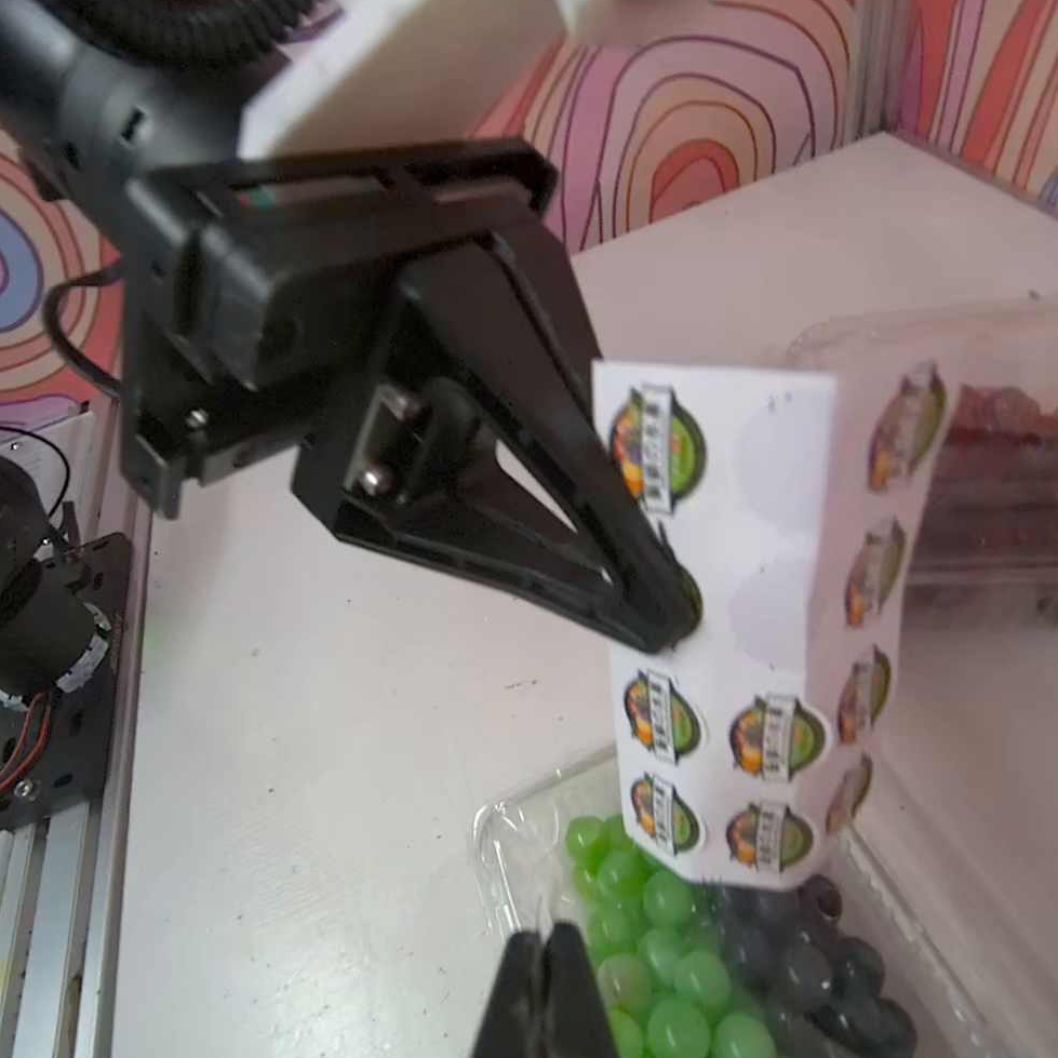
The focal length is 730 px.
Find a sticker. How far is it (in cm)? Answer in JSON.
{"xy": [777, 732], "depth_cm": 15.1}
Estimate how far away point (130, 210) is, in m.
0.110
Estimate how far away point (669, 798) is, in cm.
17.6
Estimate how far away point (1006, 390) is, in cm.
36.0
